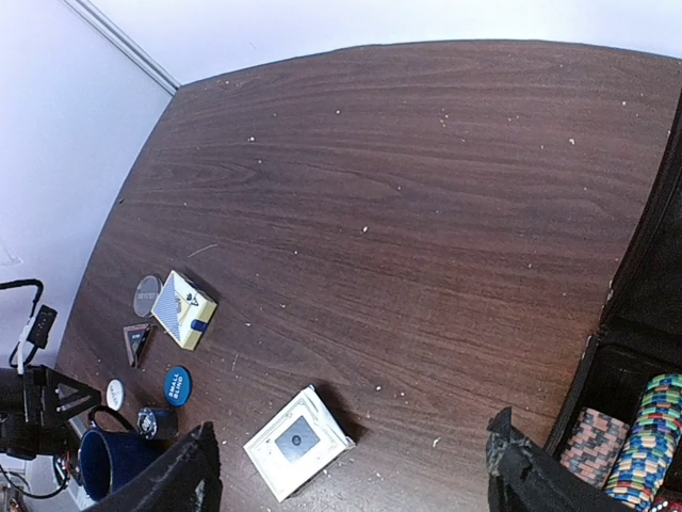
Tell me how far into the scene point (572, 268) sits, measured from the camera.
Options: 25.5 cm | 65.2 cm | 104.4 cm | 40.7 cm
25.5 cm
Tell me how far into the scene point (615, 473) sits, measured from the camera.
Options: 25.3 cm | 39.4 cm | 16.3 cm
16.3 cm
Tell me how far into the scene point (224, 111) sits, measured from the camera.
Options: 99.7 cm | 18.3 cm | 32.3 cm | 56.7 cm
56.7 cm
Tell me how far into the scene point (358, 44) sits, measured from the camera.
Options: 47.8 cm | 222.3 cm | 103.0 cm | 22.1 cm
47.8 cm
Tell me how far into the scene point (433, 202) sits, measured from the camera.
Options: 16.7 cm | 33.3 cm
33.3 cm
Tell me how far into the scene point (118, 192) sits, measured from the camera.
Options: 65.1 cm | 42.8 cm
65.1 cm
